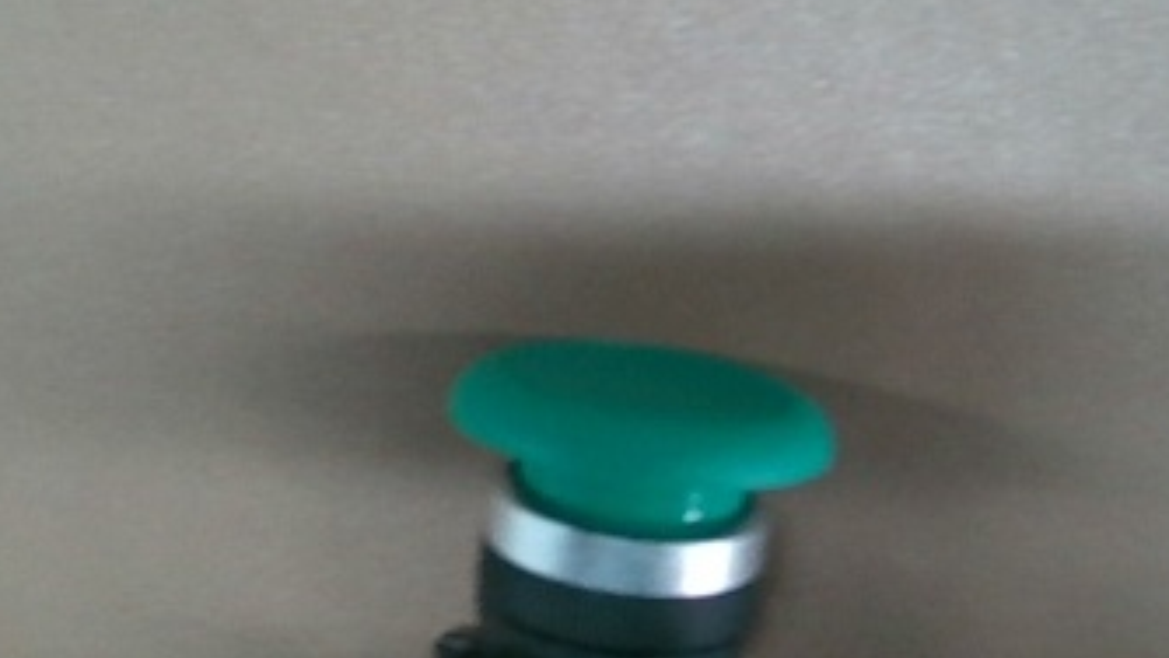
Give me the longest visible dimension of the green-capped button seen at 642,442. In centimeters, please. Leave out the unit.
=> 3.8
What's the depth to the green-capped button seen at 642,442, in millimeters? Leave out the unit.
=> 130
